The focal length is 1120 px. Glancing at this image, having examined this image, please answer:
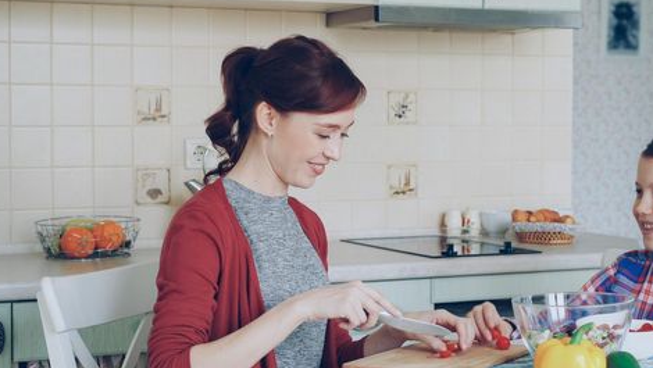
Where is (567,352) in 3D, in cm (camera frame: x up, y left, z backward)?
(-24, -34, -158)

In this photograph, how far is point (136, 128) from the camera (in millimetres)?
3247

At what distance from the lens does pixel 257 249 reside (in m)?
2.01

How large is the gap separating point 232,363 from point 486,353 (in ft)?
1.41

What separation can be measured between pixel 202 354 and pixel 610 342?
632 millimetres

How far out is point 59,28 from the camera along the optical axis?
3147mm

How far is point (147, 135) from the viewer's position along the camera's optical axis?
3.26 meters

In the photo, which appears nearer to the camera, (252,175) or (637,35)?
(252,175)

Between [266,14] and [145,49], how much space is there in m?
0.38

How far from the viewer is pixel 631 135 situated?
18.3 ft

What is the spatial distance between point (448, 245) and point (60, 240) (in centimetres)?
107

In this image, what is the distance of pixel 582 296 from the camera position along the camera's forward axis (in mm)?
1848

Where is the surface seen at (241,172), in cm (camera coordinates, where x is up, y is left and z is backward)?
(2, 16, -206)

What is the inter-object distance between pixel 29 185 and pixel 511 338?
1633 mm

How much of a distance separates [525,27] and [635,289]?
131cm

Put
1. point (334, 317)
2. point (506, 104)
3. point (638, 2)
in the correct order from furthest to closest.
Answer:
1. point (638, 2)
2. point (506, 104)
3. point (334, 317)

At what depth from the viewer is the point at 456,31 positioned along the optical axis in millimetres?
3559

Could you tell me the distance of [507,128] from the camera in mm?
3650

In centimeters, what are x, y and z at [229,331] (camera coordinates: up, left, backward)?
(-25, 17, -194)

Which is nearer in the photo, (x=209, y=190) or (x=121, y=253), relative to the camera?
(x=209, y=190)

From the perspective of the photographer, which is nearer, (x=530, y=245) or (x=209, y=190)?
(x=209, y=190)

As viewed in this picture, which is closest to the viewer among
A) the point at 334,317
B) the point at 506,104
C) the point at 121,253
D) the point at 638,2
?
the point at 334,317

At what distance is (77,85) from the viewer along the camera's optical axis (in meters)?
3.18
